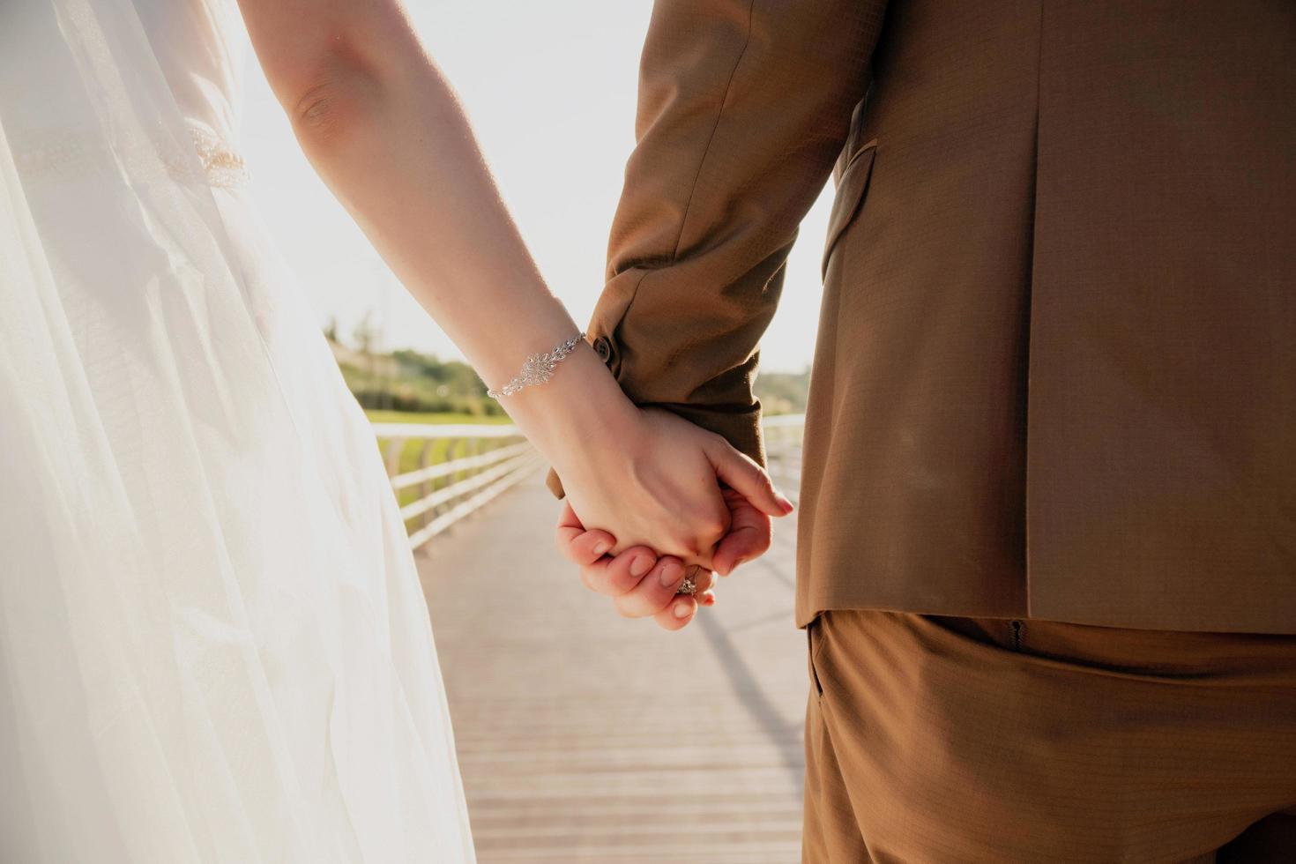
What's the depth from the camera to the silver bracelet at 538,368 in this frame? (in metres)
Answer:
0.721
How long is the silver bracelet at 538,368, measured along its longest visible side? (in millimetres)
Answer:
58
